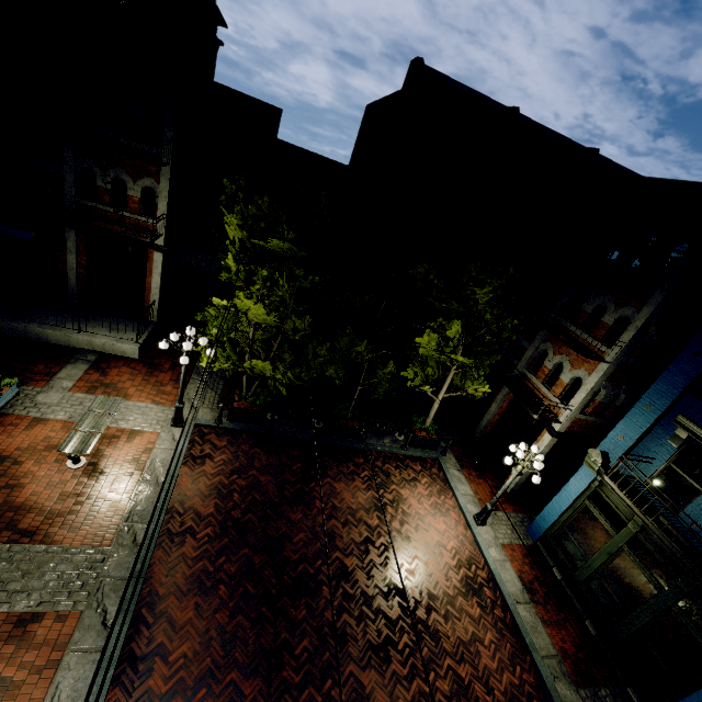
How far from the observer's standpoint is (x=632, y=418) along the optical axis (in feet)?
34.0

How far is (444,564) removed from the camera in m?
10.7

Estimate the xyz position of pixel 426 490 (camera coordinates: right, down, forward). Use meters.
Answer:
(2.80, 5.20, 13.06)

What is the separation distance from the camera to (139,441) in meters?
10.7

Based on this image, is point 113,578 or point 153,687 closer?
point 153,687

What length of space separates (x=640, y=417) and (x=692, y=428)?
1215 mm

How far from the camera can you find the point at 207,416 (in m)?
12.4

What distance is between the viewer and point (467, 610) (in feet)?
31.8

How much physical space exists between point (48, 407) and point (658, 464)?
58.1ft

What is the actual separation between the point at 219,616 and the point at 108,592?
7.73 feet

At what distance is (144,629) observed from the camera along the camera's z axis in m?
7.12

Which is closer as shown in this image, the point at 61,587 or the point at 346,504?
the point at 61,587

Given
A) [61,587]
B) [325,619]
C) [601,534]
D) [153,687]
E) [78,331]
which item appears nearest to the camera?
[153,687]

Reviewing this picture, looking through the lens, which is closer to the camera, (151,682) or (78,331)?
(151,682)

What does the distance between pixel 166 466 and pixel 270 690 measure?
6014mm

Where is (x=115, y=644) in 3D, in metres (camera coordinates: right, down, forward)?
(-2.03, 2.53, 3.03)

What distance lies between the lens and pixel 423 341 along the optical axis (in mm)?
11898

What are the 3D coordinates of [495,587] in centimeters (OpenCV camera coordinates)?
(435, 712, 1058)

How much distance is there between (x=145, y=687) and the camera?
6.43m

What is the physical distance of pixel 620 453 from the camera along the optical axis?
1046 cm

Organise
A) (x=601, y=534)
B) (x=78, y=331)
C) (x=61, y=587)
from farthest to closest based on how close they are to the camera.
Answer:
(x=78, y=331), (x=601, y=534), (x=61, y=587)

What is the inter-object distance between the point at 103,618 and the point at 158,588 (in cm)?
104

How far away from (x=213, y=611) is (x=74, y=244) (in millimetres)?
13648
